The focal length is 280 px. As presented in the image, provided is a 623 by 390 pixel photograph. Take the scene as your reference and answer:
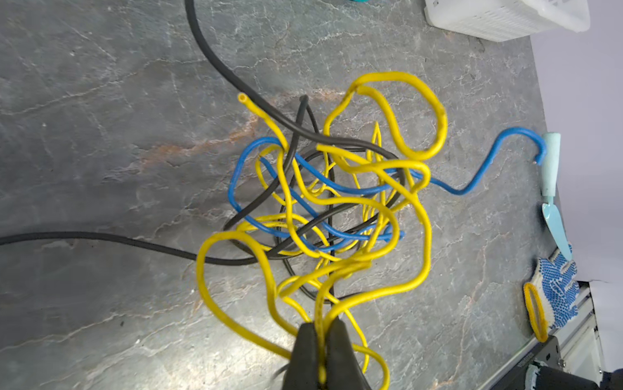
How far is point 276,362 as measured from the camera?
195mm

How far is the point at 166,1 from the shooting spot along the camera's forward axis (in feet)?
0.581

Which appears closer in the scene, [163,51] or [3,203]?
[3,203]

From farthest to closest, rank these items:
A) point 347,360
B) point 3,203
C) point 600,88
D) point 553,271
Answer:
point 600,88 > point 553,271 > point 3,203 > point 347,360

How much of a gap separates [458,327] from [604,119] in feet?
1.659

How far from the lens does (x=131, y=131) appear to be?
6.36 inches

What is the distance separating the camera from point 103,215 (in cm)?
15.2

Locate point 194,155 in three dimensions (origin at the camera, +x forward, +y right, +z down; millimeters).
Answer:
(179, -74, -24)

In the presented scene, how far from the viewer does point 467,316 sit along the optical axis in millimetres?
318

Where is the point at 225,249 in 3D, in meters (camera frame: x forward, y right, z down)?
(0.184, -0.056, 0.033)

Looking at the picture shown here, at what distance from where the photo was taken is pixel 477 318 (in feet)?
1.078

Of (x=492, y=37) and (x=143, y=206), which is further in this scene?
(x=492, y=37)

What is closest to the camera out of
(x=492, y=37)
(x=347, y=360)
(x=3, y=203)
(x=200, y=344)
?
(x=347, y=360)

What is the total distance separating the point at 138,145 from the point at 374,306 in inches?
8.35

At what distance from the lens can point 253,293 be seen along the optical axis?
191 mm

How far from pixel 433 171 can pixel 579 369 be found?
45.9 centimetres

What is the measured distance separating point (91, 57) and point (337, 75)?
0.177 m

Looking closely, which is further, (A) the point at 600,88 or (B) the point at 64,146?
(A) the point at 600,88

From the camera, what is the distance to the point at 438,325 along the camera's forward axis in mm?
290

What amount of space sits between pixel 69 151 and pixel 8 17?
0.219ft

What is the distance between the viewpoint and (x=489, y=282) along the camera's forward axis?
13.81 inches

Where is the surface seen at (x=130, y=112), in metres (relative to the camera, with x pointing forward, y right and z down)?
(0.162, -0.105, -0.045)

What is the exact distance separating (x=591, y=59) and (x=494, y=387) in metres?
0.573
